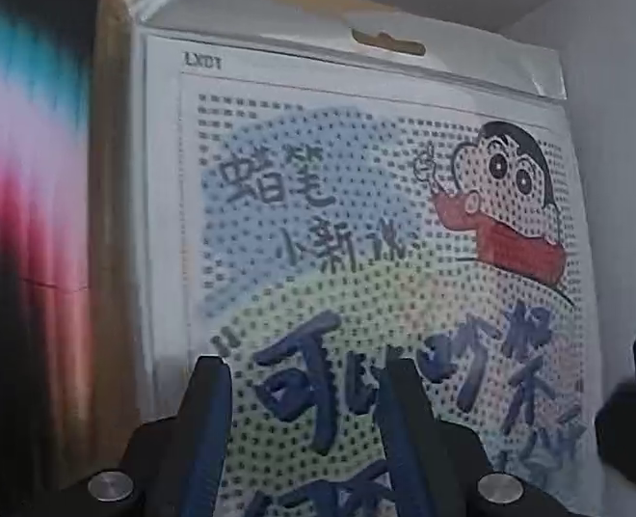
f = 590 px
The depth of the point at (58, 81) is 12.1 centimetres.
Of the point at (596, 478) and the point at (399, 200), the lower depth value goes to the point at (399, 200).
The point at (326, 19) and the point at (89, 160) differ in depth, and the closer of them is the point at (89, 160).
From the viewpoint of this photo, the point at (325, 412) is 14.7 centimetres away.
Measured from the camera, the point at (451, 373) is 17.1 centimetres away.
The distance separating the point at (596, 478) and the point at (326, 19) is roughly 19.2 centimetres.
